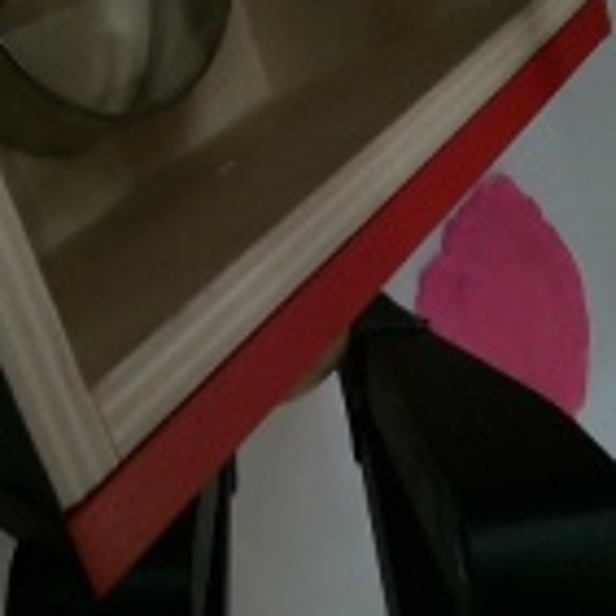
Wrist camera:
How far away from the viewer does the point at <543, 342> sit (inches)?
Maybe 10.1 in.
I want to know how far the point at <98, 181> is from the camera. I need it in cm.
I'd estimate 15.0 cm.
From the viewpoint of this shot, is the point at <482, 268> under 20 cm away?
no
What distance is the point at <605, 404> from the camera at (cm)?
About 28.3 cm from the camera.
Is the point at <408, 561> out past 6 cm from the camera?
yes
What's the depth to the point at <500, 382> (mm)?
Estimated at 107 mm.
